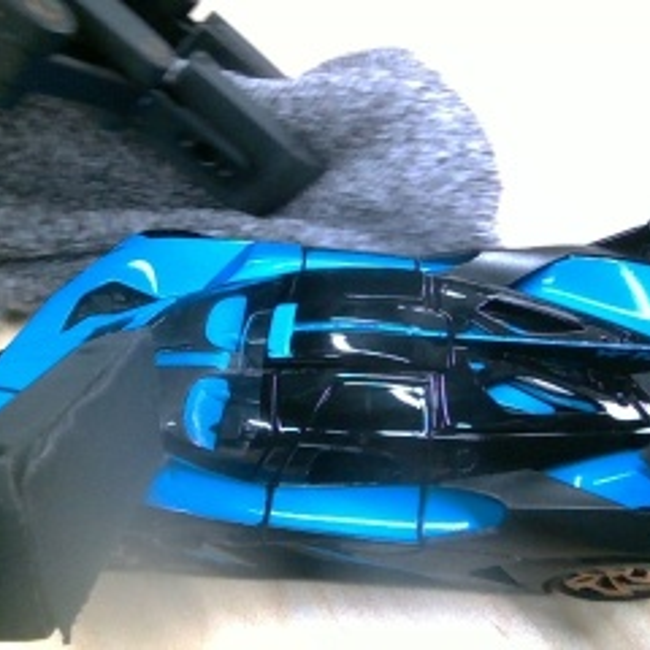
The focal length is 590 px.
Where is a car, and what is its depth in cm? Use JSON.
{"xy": [413, 399], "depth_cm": 9.5}
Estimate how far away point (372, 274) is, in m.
0.117
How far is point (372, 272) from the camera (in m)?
0.119
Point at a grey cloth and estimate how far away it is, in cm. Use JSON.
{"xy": [17, 196], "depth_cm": 13.1}
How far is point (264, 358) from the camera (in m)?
0.099
